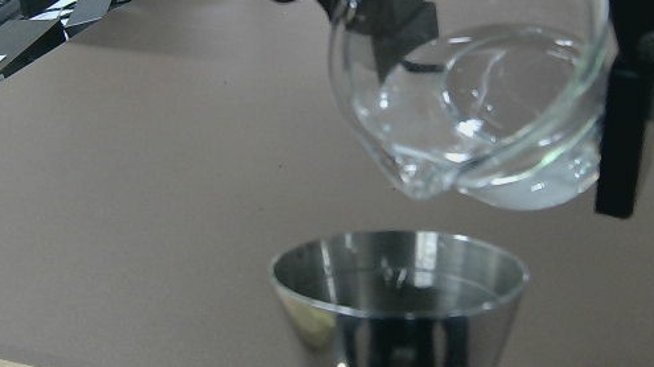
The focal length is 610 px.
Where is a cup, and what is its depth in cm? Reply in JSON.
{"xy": [471, 42], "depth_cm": 11.5}
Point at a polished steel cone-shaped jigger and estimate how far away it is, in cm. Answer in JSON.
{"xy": [410, 366], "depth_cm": 10.0}
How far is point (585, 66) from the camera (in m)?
0.102
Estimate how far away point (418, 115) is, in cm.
11.7
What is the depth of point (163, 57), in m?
0.691
